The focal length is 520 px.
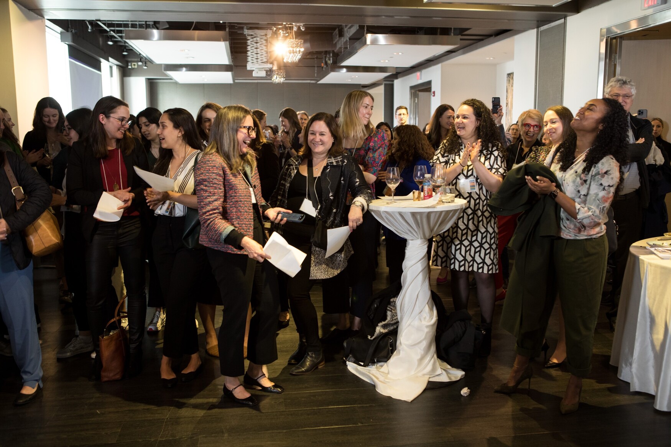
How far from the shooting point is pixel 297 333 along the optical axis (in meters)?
3.92

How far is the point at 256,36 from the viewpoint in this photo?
10.5 metres

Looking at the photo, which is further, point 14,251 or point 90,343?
point 90,343

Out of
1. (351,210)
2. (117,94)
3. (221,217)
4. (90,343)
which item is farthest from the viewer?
(117,94)

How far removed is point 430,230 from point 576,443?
124 centimetres

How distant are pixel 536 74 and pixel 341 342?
563 centimetres

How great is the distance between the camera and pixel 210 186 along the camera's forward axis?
2457 millimetres

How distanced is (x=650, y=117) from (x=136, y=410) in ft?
20.4

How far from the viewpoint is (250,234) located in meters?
2.60

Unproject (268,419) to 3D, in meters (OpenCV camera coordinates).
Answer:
(-0.34, 0.99, 2.62)

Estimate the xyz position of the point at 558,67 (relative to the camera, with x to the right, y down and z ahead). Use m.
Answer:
(2.97, -2.08, 6.91)

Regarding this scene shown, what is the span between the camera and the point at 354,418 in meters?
2.62

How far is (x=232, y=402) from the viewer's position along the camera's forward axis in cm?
279

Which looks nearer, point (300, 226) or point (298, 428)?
point (298, 428)

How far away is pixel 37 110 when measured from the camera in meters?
4.40

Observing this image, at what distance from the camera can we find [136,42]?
26.8 feet

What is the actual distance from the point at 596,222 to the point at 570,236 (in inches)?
5.6

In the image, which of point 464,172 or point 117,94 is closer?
point 464,172

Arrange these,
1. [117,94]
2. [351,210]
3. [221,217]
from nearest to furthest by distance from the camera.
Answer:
[221,217] < [351,210] < [117,94]

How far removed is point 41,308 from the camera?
14.8 feet

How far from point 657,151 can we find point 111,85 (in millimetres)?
12739

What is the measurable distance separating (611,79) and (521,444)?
273 cm

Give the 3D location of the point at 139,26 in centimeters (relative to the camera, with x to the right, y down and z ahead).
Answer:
(-363, -366, 966)
